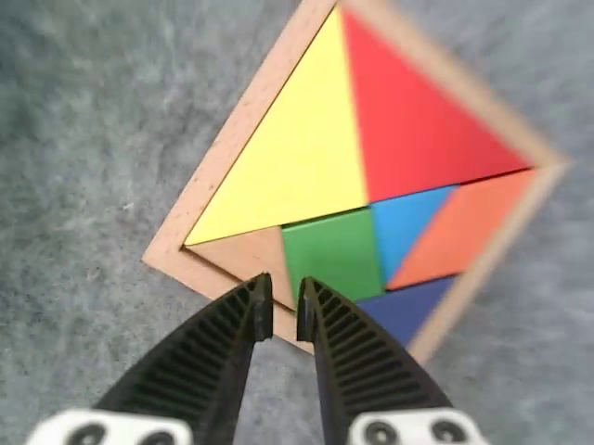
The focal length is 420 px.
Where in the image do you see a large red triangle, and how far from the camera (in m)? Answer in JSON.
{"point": [409, 120], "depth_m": 0.181}

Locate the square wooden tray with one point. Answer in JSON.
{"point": [238, 139]}

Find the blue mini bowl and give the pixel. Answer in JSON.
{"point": null}

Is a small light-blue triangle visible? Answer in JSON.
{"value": true}

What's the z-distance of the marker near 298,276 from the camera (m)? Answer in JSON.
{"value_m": null}

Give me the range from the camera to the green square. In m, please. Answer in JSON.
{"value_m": 0.182}

